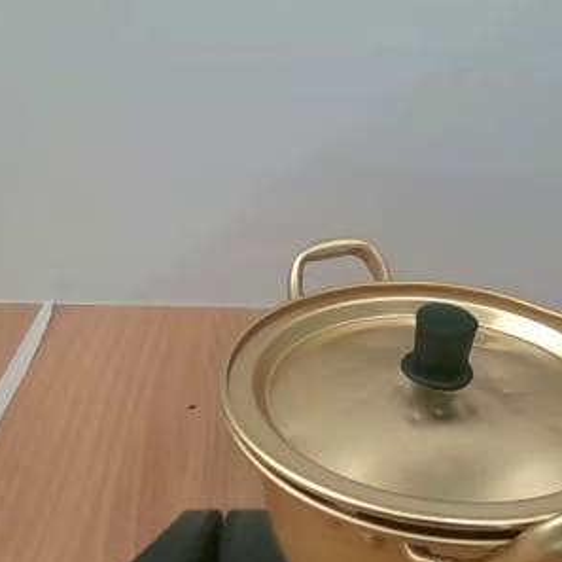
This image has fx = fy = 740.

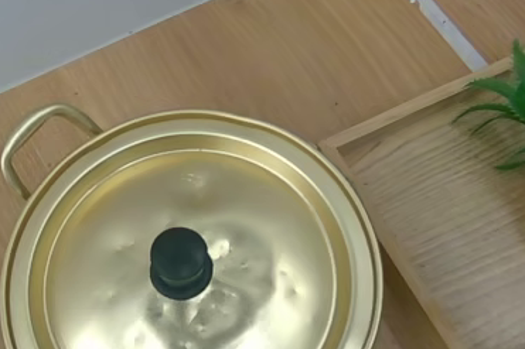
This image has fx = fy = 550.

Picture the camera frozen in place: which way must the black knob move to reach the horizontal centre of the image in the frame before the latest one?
Left.

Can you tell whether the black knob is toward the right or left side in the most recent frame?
Left.

